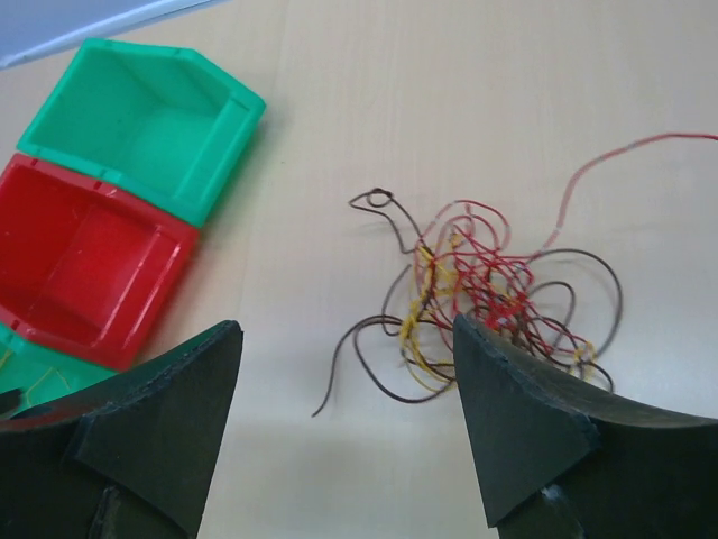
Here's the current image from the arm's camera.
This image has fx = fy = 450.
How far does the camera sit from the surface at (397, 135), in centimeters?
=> 34.4 cm
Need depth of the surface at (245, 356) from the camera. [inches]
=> 12.8 in
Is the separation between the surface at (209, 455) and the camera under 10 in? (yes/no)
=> yes
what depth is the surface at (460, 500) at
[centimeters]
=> 24.8 cm
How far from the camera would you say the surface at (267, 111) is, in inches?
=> 15.8 in
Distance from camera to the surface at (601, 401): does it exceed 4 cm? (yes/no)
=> yes
